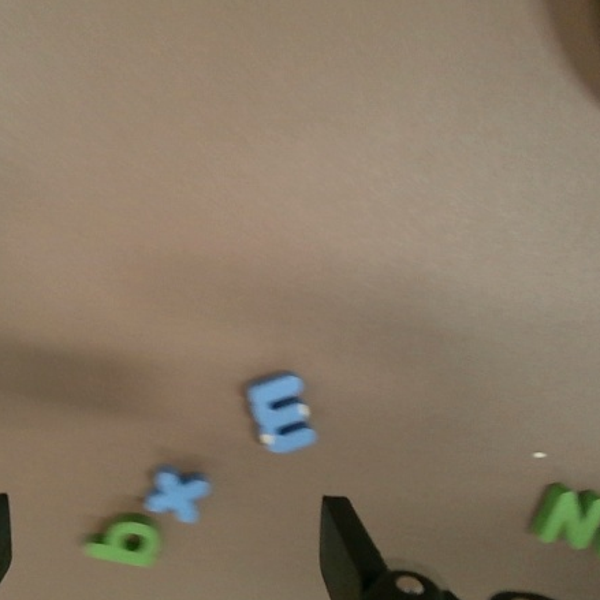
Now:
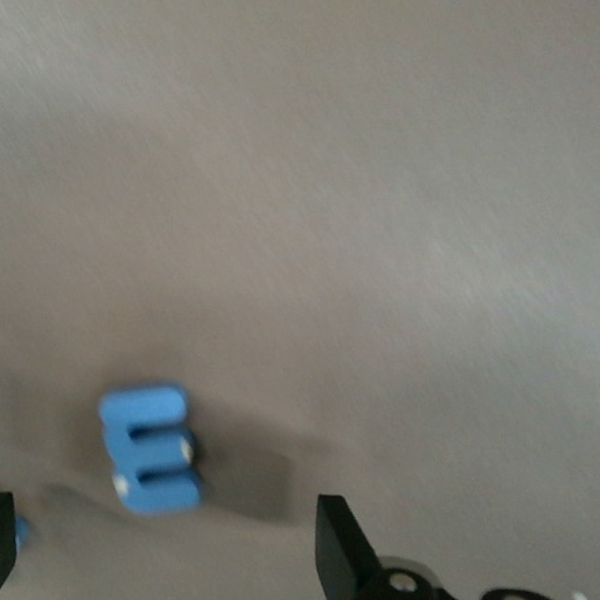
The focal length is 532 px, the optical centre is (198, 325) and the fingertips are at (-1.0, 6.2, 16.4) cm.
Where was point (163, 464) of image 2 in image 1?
[294, 420]
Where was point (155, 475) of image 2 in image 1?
[289, 428]
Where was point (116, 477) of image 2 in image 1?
[266, 434]
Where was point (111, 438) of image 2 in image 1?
[258, 411]
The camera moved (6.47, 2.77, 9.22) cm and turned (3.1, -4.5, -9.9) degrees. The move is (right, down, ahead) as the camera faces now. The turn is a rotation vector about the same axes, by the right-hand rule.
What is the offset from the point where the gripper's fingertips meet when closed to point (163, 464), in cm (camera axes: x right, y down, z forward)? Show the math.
Match in image 1: (294, 420)
Lens distortion: small
With the camera's turn undone = (294, 420) rotated by (-3.1, 4.5, 9.9) degrees = (318, 471)
Disparity in x = 318 − 163 = 155 px
Pixels from centre = 318 − 198 = 120 px
Depth = (focal length × move right − pixels from centre × move ahead) / disparity = (532 × 6.47 − 120 × 9.22) / 155 = (3442.04 − 1106.4) / 155 = 2335.64 / 155 = 15.1 cm
Right of the camera = (x − centre x) × depth / focal length = (163 − 198) × 15.1 / 532 = -1.0 cm
Down from the camera = (y − centre y) × depth / focal length = (464 − 325) × 15.1 / 532 = 3.9 cm
From the fingertips = (right, down, depth) − fingertips = (-1.0, 3.9, 15.1) − (-1.0, 6.2, 16.4) = (0.0, -2.3, -1.3) cm
Between the fingers? no
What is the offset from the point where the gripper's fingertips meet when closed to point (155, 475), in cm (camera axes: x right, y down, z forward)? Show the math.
Match in image 1: (289, 428)
Lens distortion: small
With the camera's turn undone = (289, 428) rotated by (-3.1, 4.5, 9.9) degrees = (312, 478)
Disparity in x = 312 − 155 = 157 px
Pixels from centre = 312 − 198 = 114 px
Depth = (focal length × move right − pixels from centre × move ahead) / disparity = (532 × 6.47 − 114 × 9.22) / 157 = (3442.04 − 1051.08) / 157 = 2390.96 / 157 = 15.2 cm
Right of the camera = (x − centre x) × depth / focal length = (155 − 198) × 15.2 / 532 = -1.2 cm
Down from the camera = (y − centre y) × depth / focal length = (475 − 325) × 15.2 / 532 = 4.3 cm
From the fingertips = (right, down, depth) − fingertips = (-1.2, 4.3, 15.2) − (-1.0, 6.2, 16.4) = (-0.2, -1.9, -1.2) cm
Between the fingers? no
